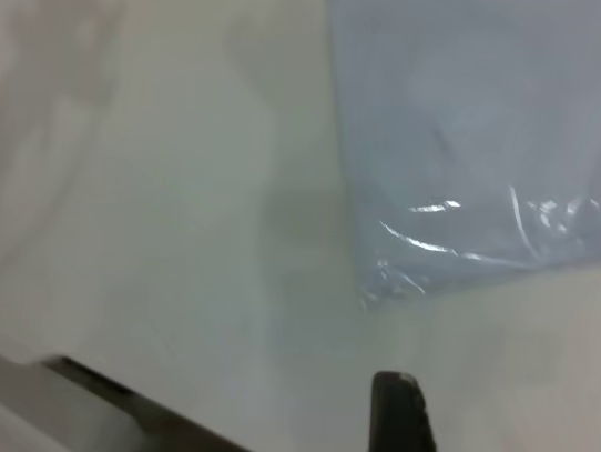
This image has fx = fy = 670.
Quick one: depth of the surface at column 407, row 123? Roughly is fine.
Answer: 36 centimeters
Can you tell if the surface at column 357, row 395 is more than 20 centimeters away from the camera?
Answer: yes
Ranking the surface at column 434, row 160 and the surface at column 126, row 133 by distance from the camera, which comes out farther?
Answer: the surface at column 126, row 133
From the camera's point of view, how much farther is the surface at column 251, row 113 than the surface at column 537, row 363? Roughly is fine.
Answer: 11 centimeters
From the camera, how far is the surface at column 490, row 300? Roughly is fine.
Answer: 33 centimeters
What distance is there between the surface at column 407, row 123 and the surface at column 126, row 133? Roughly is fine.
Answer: 22 centimeters
